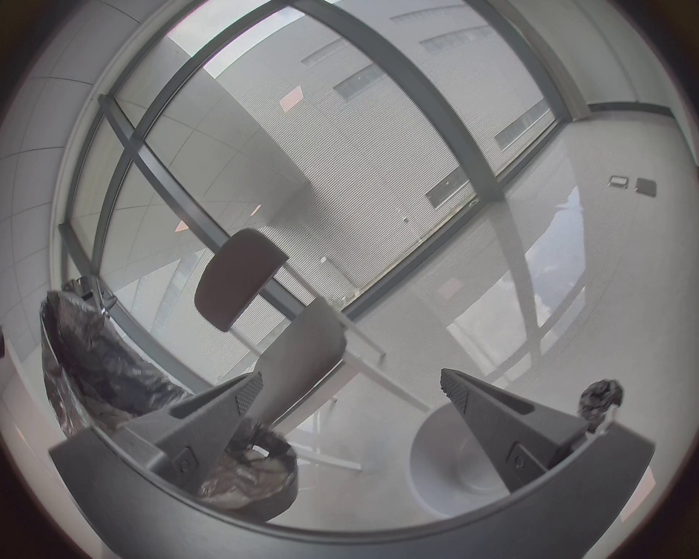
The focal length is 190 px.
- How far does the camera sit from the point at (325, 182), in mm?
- Roughly 1003 mm.
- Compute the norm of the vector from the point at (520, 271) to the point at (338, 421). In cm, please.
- Estimated: 97.8 cm.
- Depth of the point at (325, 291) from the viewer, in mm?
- 1234 mm or so.
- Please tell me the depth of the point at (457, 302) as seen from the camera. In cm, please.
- 73.9 cm from the camera.
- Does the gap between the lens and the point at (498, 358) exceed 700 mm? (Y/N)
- N
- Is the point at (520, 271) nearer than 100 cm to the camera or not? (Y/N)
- Y
